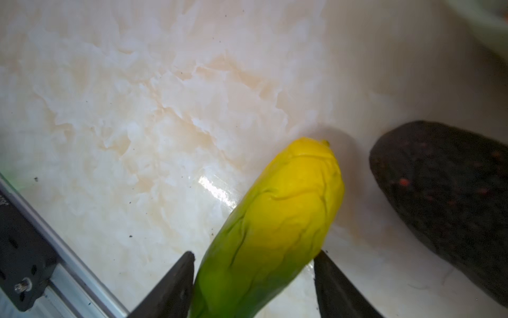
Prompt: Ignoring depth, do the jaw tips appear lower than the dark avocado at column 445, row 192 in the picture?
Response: yes

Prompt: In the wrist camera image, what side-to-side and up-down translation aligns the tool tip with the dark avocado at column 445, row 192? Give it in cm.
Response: 6.9 right / 4.9 up

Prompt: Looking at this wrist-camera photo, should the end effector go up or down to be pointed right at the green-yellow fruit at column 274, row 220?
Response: up

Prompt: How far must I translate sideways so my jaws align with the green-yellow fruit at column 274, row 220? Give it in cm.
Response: 1.0 right

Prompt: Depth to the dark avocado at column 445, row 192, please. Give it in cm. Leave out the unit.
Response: 6.3

